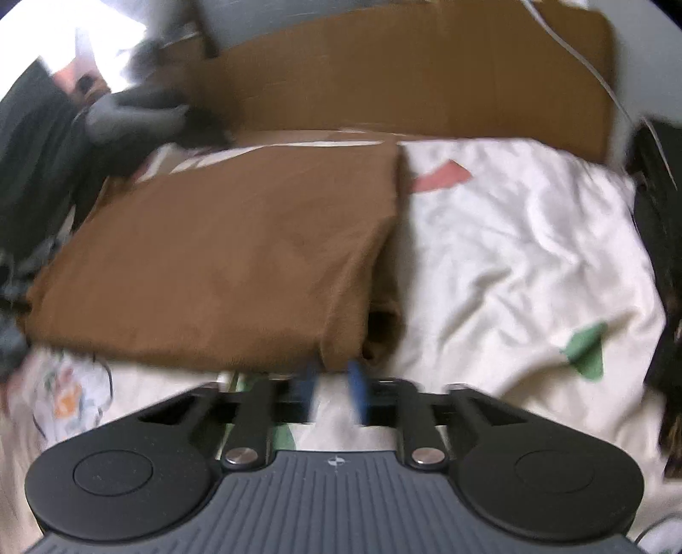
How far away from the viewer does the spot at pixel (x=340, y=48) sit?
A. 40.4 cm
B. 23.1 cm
A
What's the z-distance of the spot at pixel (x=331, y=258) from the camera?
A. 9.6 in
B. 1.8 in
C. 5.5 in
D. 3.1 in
A
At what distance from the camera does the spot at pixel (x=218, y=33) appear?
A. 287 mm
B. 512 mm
B
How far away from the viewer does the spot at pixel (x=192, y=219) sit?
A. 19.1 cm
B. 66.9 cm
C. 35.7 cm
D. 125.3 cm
C
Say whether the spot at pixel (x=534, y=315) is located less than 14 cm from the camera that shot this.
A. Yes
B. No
B
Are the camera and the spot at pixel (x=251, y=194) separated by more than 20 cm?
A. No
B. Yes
B
